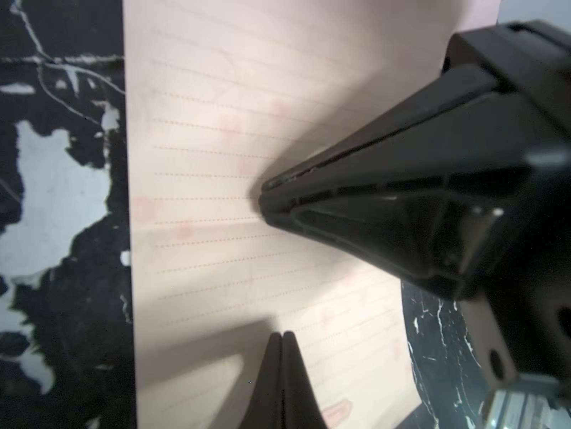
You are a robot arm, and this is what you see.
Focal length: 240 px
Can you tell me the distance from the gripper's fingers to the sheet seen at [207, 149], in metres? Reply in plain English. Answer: The gap between the jaw tips and the sheet seen at [207, 149] is about 0.08 metres.
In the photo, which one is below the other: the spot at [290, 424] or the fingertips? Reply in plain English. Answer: The spot at [290, 424] appears below the fingertips in the photo.
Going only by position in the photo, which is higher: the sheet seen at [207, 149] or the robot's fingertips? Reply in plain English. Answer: In the photo, the sheet seen at [207, 149] appears higher than the robot's fingertips.
